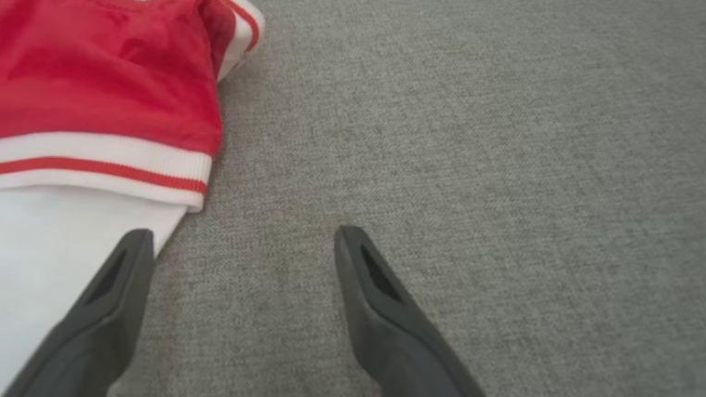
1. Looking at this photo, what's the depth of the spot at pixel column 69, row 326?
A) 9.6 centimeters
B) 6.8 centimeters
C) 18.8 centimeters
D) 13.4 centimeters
B) 6.8 centimeters
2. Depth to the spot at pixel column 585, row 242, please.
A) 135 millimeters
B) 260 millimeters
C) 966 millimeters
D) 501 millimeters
A) 135 millimeters
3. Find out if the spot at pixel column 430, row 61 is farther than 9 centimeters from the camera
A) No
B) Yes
B) Yes
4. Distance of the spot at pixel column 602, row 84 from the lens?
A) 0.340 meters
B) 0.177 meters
B) 0.177 meters
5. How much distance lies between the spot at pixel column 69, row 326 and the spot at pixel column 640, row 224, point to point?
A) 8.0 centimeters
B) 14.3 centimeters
B) 14.3 centimeters
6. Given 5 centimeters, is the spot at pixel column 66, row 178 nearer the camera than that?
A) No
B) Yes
A) No
